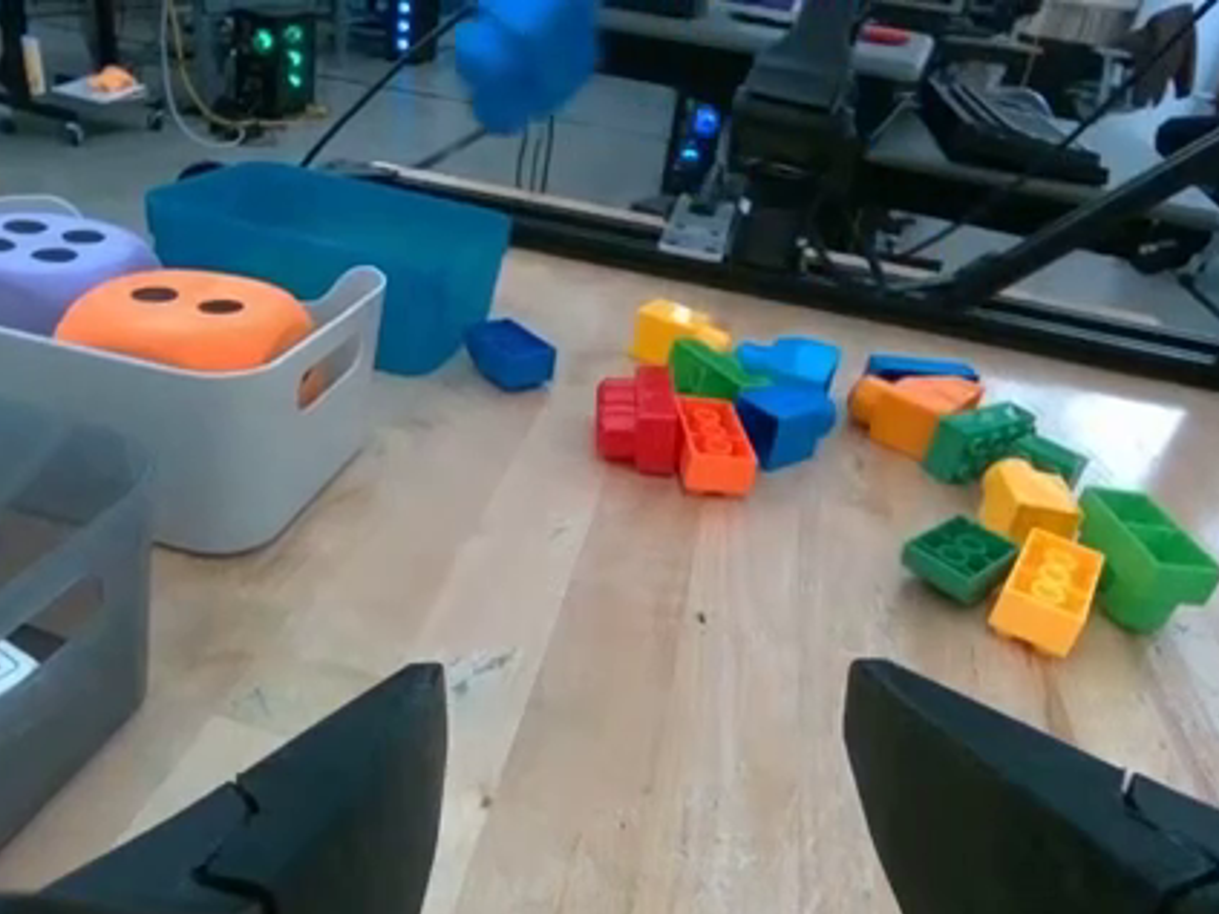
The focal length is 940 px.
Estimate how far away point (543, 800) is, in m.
0.291
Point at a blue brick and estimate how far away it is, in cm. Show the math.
Location: (511, 356)
Edges: (469, 328), (545, 379)
Size in the image = √((545 − 469)² + (379 − 328)²) = 92 px
Physical size ≈ 5.5 cm
Distance = focal length × physical size / size in the image = 940 × 5.5 / 92 = 56.2 cm
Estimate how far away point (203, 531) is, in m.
0.362
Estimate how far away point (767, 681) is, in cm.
34.9
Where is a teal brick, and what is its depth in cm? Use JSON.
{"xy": [961, 557], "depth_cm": 40.7}
